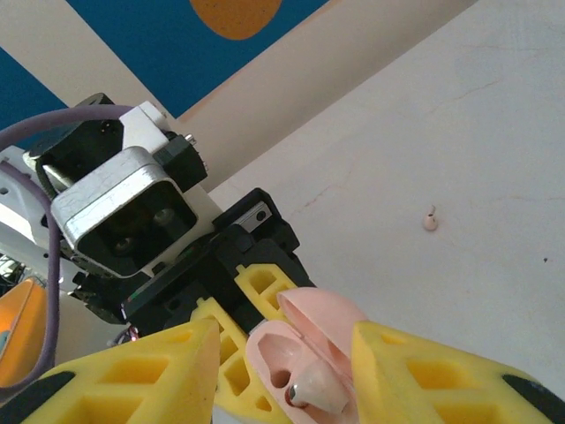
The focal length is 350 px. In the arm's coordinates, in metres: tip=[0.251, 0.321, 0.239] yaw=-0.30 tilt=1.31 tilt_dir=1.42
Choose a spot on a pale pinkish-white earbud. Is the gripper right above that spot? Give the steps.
Pale pinkish-white earbud: pixel (316, 388)
Where the gripper would land: (332, 373)
Offset right in the image ≈ -0.005 m
Offset up in the image ≈ -0.005 m
Image right, in the arm's axes = (cos(yaw), sin(yaw)) = (cos(-0.30), sin(-0.30)) = (0.955, -0.296)
Image up, in the arm's axes = (-sin(yaw), cos(yaw)) = (0.296, 0.955)
Move = offset right × image right + offset up × image up = -0.005 × (0.955, -0.296) + (-0.005) × (0.296, 0.955) = (-0.006, -0.003) m
Target = tip + move = (0.251, 0.321) + (-0.006, -0.003) = (0.245, 0.318) m
Length of the move = √((-0.006)² + (-0.003)²) = 0.007 m
Lined up (within 0.02 m)? 0.007 < 0.02, so yes
